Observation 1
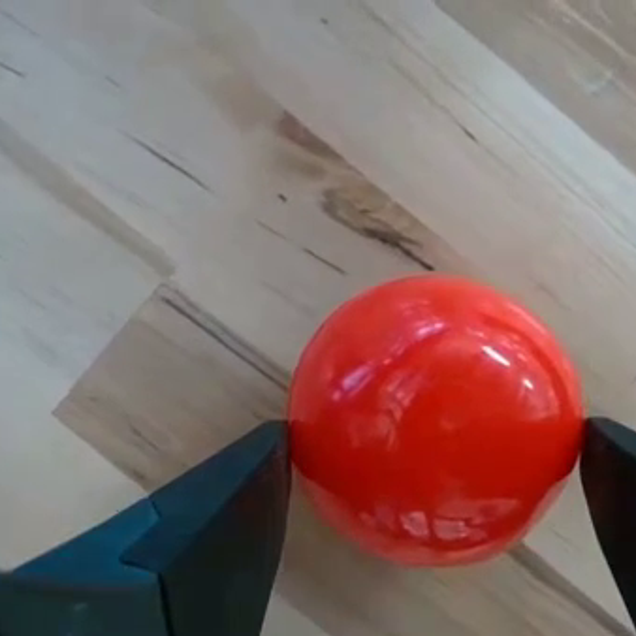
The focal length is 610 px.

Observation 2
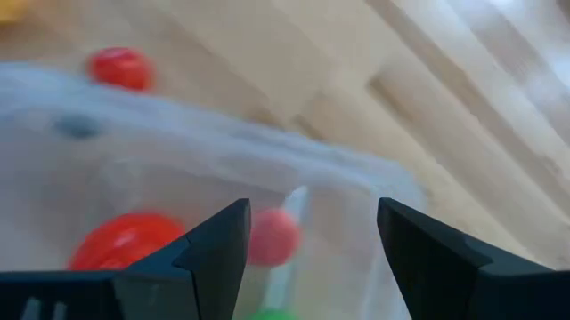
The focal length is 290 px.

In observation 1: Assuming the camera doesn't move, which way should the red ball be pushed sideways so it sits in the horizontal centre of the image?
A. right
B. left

B.

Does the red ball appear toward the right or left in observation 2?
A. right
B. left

B.

